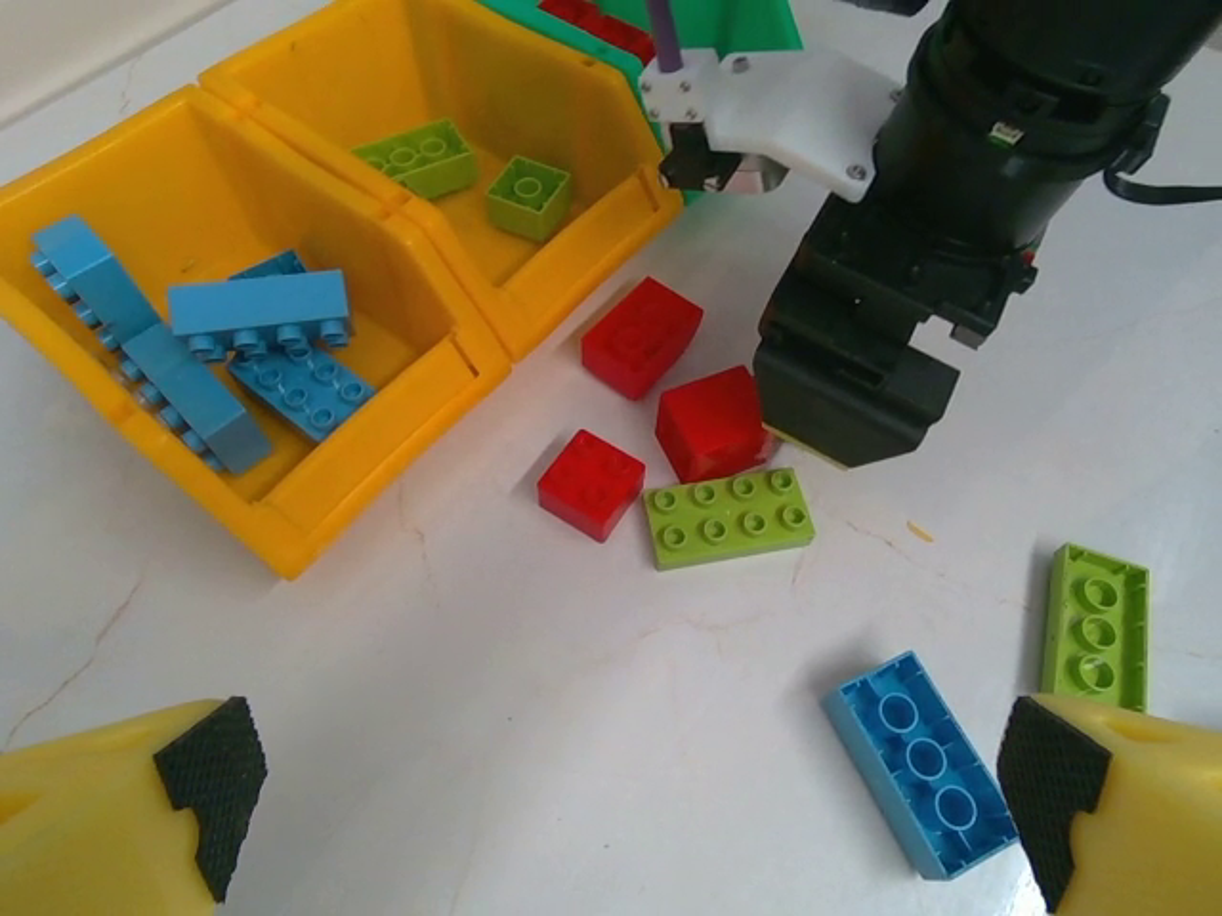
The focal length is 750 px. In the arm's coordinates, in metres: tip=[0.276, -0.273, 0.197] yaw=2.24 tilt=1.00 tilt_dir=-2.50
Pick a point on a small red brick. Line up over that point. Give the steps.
Small red brick: pixel (592, 485)
Spot straight below the gripper: (610, 850)
Gap right in the picture ≈ -0.005 m
Gap up in the picture ≈ 0.125 m
Picture right, in the arm's axes = (cos(yaw), sin(yaw)) = (cos(2.24), sin(2.24)) = (-0.620, 0.784)
Picture up, in the arm's axes = (-sin(yaw), cos(yaw)) = (-0.784, -0.620)
Move = gap right × picture right + gap up × picture up = -0.005 × (-0.620, 0.784) + 0.125 × (-0.784, -0.620) = (-0.095, -0.081) m
Target = tip + move = (0.276, -0.273) + (-0.095, -0.081) = (0.181, -0.354) m
Length of the move = √((-0.095)² + (-0.081)²) = 0.125 m
Already lined up (within 0.02 m)? 0.125 ≥ 0.02, so no
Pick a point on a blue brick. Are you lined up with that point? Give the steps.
Blue brick: pixel (927, 777)
Spot straight below the gripper: (610, 850)
Gap right in the picture ≈ 0.103 m
Gap up in the picture ≈ 0.018 m
Picture right, in the arm's axes = (cos(yaw), sin(yaw)) = (cos(2.24), sin(2.24)) = (-0.620, 0.784)
Picture up, in the arm's axes = (-sin(yaw), cos(yaw)) = (-0.784, -0.620)
Move = gap right × picture right + gap up × picture up = 0.103 × (-0.620, 0.784) + 0.018 × (-0.784, -0.620) = (-0.078, 0.070) m
Target = tip + move = (0.276, -0.273) + (-0.078, 0.070) = (0.198, -0.203) m
Length of the move = √((-0.078)² + 0.070²) = 0.105 m
Lined up (within 0.02 m)? 0.105 ≥ 0.02, so no
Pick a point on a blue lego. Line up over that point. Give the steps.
Blue lego: pixel (73, 258)
Spot straight below the gripper: (610, 850)
Gap right in the picture ≈ -0.203 m
Gap up in the picture ≈ 0.193 m
Picture right, in the arm's axes = (cos(yaw), sin(yaw)) = (cos(2.24), sin(2.24)) = (-0.620, 0.784)
Picture up, in the arm's axes = (-sin(yaw), cos(yaw)) = (-0.784, -0.620)
Move = gap right × picture right + gap up × picture up = -0.203 × (-0.620, 0.784) + 0.193 × (-0.784, -0.620) = (-0.025, -0.279) m
Target = tip + move = (0.276, -0.273) + (-0.025, -0.279) = (0.251, -0.552) m
Length of the move = √((-0.025)² + (-0.279)²) = 0.280 m
Already lined up (within 0.02 m)? 0.280 ≥ 0.02, so no
